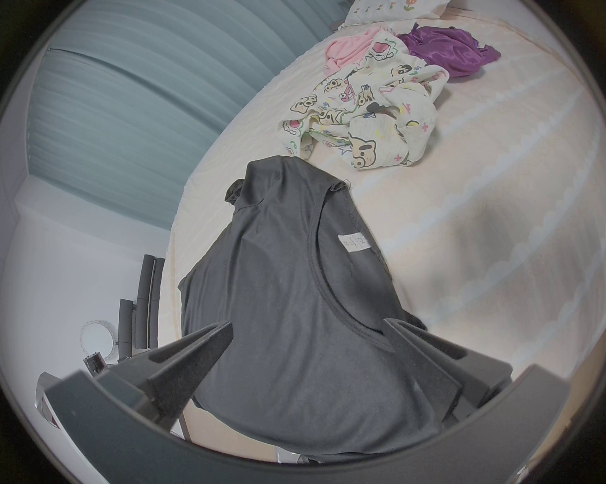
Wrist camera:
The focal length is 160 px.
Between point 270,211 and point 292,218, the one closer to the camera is point 292,218.
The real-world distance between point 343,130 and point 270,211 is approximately 0.17 m.
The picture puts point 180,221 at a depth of 0.86 m.
